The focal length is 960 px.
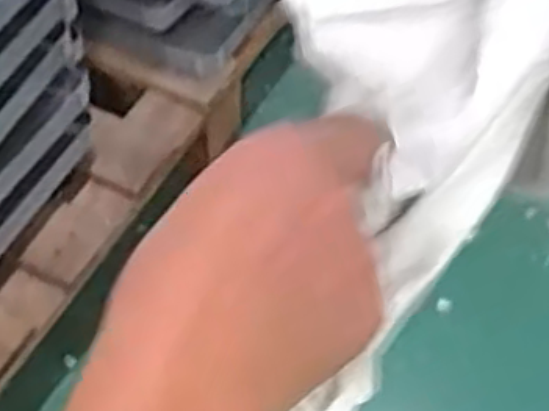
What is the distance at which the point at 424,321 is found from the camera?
1067 millimetres

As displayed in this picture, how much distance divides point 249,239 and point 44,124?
0.670 meters

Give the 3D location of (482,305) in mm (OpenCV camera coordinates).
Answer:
(232, 111, 1072)

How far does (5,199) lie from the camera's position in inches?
35.25

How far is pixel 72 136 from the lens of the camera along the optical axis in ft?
3.239

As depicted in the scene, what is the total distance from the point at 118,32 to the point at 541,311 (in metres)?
0.577

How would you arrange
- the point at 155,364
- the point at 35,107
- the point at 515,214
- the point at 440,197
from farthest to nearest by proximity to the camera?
the point at 515,214 → the point at 35,107 → the point at 440,197 → the point at 155,364

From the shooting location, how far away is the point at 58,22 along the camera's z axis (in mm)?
894

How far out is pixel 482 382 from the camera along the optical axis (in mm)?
1039

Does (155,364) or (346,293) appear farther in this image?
(346,293)

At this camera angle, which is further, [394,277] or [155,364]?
[394,277]

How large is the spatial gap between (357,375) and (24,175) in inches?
25.36

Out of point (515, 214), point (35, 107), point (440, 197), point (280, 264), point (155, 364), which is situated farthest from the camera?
point (515, 214)

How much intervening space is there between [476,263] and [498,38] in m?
0.806

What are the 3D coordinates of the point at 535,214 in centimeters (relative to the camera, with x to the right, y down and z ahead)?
(30.8, 1.1, 112.7)

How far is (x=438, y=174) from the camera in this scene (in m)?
0.328

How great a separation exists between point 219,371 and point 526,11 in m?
0.143

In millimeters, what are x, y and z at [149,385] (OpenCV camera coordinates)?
(-34, 49, 269)

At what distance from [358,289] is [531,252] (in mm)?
829

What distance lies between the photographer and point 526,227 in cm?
111.0

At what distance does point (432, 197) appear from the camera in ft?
1.119

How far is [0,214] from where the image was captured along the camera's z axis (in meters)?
0.896

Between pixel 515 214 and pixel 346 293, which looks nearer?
pixel 346 293
